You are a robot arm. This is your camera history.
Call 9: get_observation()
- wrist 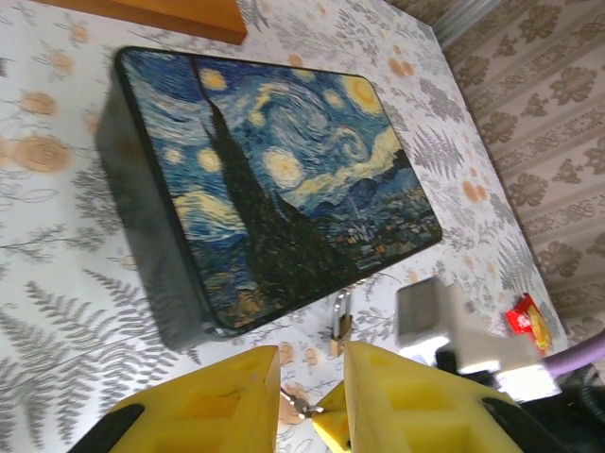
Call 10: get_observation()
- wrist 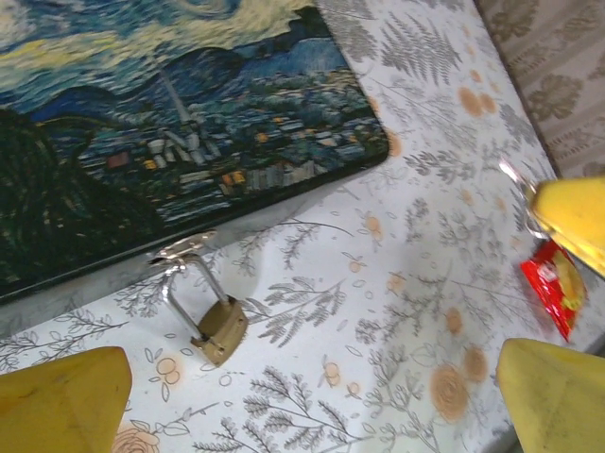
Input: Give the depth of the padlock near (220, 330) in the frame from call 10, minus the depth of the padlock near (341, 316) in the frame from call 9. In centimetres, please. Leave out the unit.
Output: -13.7
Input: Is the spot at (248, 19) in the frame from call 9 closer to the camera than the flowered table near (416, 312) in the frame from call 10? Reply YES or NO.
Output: NO
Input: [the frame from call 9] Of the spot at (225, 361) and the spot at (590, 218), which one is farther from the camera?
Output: spot at (590, 218)
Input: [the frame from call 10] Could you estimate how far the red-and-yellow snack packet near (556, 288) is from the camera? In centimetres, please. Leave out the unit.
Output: 36.0
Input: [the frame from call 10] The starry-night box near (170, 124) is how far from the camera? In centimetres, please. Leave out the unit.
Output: 13.4
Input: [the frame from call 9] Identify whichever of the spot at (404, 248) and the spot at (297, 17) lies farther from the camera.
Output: spot at (297, 17)
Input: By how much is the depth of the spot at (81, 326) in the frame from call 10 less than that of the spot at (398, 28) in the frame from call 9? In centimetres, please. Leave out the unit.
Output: 50.6
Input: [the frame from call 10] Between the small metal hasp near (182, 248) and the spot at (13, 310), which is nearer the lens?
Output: spot at (13, 310)
